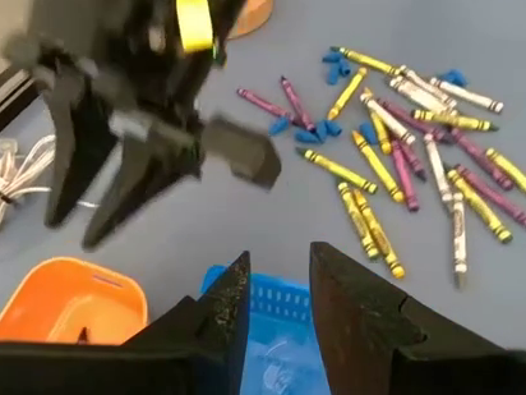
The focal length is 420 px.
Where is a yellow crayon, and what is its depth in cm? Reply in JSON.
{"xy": [475, 201], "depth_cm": 37.7}
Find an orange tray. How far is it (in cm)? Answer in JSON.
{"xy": [78, 303], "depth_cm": 35.9}
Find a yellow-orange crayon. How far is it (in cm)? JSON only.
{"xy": [356, 79], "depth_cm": 47.1}
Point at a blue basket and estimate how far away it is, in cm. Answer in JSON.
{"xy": [285, 389], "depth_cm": 31.2}
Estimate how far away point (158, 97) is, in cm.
22.5
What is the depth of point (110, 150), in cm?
27.0
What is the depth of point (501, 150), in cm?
41.1
